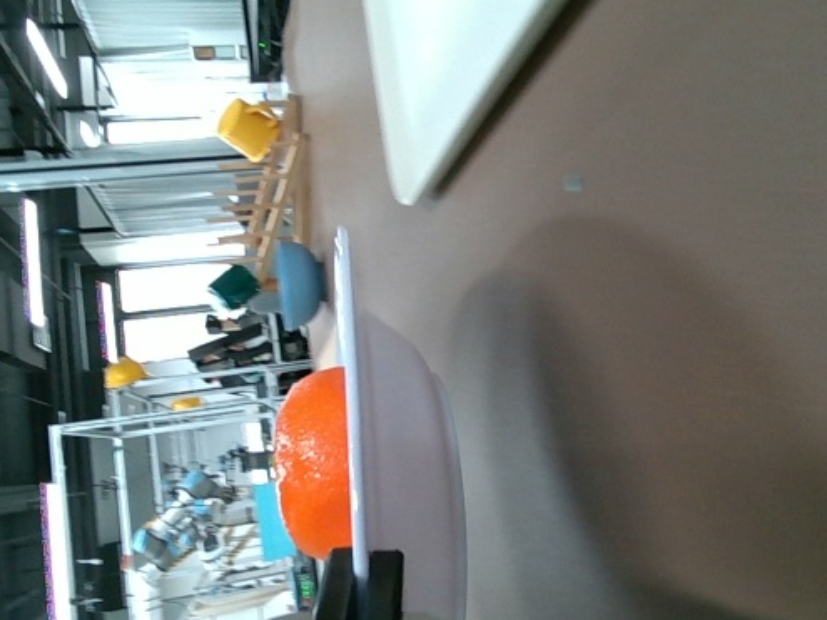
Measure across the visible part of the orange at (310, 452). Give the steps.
Actual span ≈ 6.7 cm
Endpoints: (308, 374), (315, 558)
Span in the image = √((315 - 308)² + (558 - 374)²) = 184 px
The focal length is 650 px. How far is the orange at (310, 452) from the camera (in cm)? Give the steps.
Depth = focal length × actual span / span in the image = 650 × 6.7 / 184 = 23.7 cm
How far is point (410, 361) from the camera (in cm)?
20.0
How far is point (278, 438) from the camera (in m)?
0.238
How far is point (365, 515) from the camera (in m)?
0.159
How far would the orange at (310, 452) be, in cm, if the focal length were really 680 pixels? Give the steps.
Depth = focal length × actual span / span in the image = 680 × 6.7 / 184 = 24.8 cm
